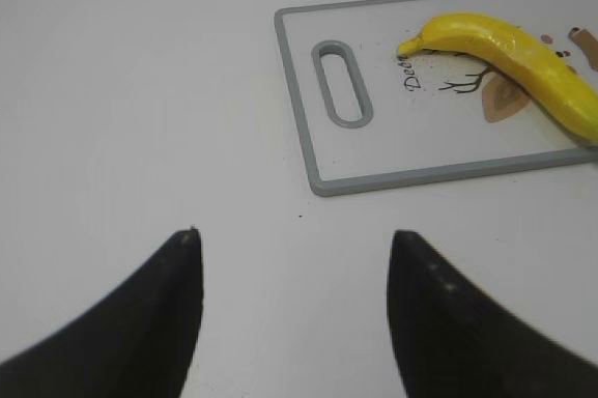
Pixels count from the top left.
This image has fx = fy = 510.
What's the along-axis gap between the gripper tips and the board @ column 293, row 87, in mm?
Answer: I'd say 343 millimetres.
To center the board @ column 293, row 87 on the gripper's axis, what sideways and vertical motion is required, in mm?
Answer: Move the gripper 3 millimetres right and 48 millimetres down.
